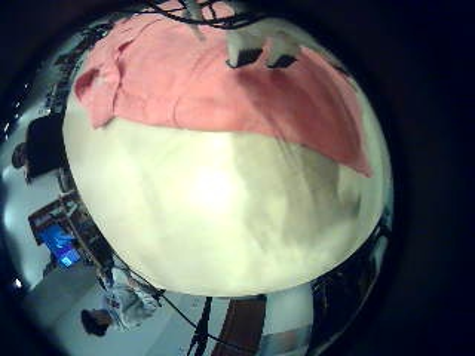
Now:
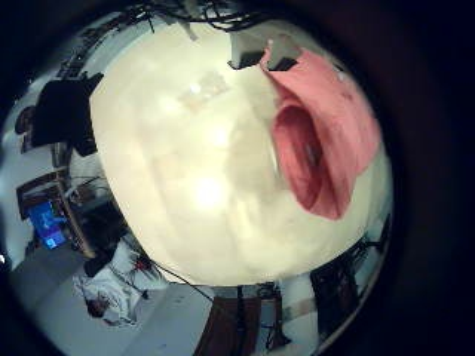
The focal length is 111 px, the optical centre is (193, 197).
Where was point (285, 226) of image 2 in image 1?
[211, 217]
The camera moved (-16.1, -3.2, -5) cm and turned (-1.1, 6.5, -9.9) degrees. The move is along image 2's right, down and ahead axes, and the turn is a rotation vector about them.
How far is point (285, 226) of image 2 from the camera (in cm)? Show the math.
In image 1: (211, 217)
Lens distortion: too large to triangulate
Depth ≈ 15.7 cm
